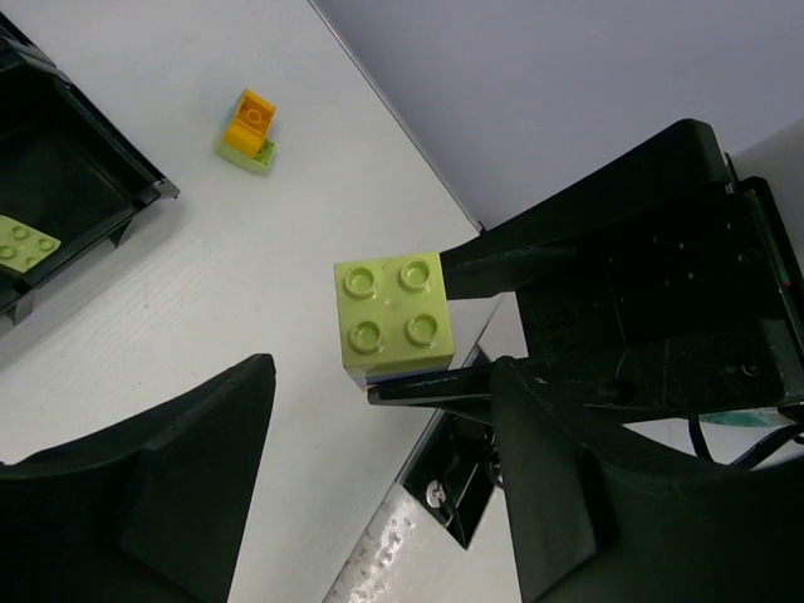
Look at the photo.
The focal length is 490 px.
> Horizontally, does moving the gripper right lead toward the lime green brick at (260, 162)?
Nope.
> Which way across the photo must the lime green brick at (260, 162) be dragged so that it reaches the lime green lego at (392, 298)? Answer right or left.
Right.
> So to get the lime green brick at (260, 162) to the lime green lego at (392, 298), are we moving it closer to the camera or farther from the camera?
Closer.
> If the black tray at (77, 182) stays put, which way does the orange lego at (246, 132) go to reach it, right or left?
Left.
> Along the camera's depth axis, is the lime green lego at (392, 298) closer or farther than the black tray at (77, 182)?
Closer.
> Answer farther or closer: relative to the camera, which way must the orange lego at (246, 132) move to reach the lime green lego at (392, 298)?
Closer.
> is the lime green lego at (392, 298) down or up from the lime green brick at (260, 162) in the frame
Down.
